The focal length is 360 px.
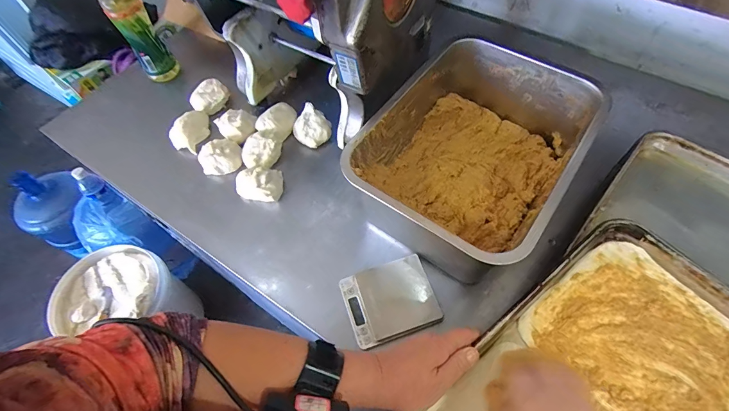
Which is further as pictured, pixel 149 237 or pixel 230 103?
pixel 149 237

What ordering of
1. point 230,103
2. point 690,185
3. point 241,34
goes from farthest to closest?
point 230,103, point 241,34, point 690,185

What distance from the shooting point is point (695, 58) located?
70.9cm

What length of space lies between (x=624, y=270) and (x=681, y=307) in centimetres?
6.5

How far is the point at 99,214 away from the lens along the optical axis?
3.478ft

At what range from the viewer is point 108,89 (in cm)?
80.3

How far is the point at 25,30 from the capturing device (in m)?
0.991

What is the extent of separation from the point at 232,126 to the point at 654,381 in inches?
27.69

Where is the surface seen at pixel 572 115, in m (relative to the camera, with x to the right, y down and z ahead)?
(0.335, -0.145, 0.585)

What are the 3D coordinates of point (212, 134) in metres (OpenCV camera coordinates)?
(-0.292, -0.136, 0.694)

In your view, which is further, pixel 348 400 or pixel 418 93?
pixel 418 93

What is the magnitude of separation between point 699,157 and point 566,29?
1.425 ft

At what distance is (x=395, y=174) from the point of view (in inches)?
23.38

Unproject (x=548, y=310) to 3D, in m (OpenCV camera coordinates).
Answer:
(0.210, 0.120, 0.413)

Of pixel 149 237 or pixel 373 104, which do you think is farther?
pixel 149 237

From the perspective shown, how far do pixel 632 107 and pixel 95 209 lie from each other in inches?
53.76

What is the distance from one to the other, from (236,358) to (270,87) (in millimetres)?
565

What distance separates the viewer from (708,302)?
0.409 meters

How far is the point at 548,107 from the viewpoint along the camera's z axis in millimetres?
603

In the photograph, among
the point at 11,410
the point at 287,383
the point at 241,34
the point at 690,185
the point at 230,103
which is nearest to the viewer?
the point at 11,410

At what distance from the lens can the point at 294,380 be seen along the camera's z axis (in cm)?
32.2

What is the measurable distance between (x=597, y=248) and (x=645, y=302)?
0.073 meters

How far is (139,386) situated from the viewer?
25.4 cm
